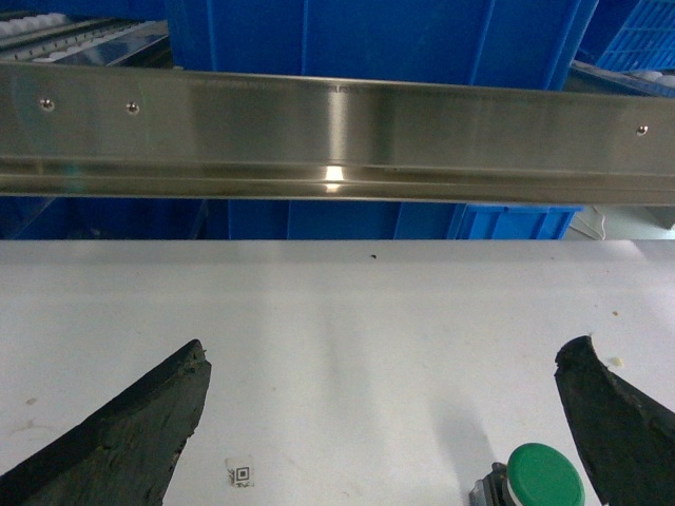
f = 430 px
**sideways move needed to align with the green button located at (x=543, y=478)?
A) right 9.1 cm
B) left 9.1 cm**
A)

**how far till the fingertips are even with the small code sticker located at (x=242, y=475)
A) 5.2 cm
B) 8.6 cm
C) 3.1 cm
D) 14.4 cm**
B)

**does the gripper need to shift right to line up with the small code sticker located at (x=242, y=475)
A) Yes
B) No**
B)

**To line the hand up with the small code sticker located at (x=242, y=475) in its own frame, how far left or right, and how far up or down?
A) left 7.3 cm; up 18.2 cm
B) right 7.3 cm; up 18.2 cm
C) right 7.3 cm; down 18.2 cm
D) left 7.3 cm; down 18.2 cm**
D)

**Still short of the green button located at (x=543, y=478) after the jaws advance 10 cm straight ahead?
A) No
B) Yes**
A)

